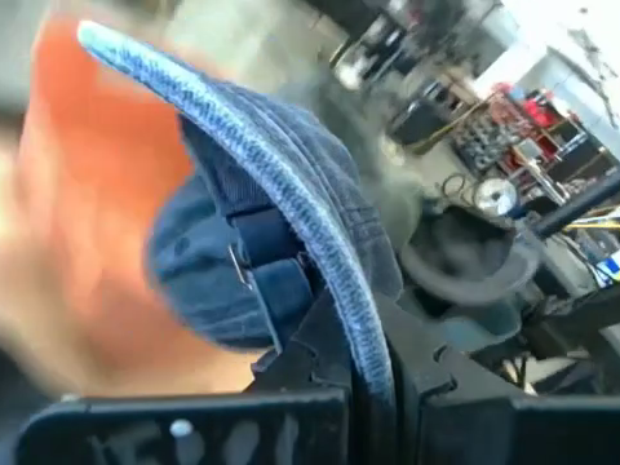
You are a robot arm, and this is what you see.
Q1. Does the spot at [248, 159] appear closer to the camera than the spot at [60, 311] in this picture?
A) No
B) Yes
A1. B

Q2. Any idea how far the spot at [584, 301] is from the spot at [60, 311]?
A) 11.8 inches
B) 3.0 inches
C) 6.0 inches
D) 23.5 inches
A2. D

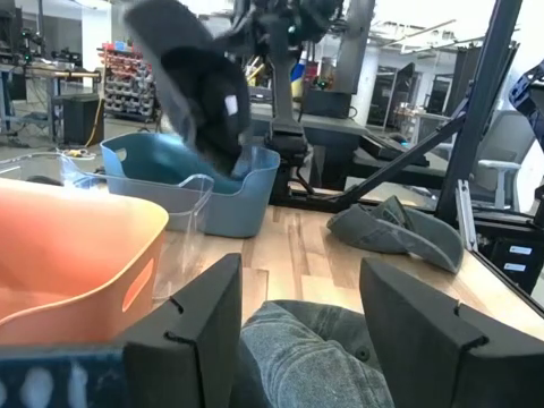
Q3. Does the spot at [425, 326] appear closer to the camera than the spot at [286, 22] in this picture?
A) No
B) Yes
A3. B

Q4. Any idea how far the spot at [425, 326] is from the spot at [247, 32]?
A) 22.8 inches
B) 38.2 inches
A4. A

